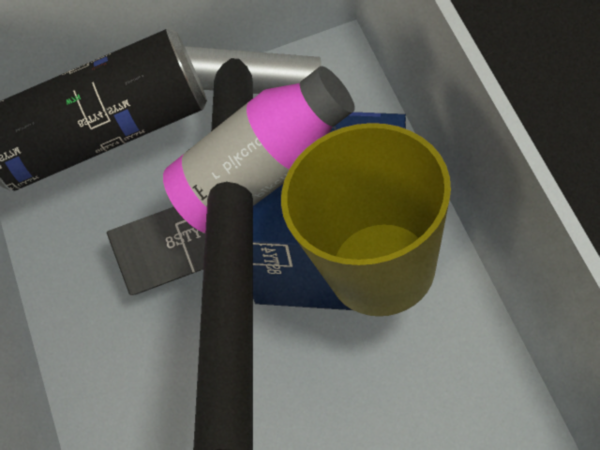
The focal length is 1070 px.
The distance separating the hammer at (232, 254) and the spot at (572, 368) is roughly 19.6 cm.
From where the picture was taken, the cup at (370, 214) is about 58.6 cm away.
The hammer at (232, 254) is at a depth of 52.6 cm.
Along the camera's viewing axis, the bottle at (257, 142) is 56.2 cm out.
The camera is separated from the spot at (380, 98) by 74.7 cm.
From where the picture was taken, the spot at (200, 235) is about 65.8 cm away.
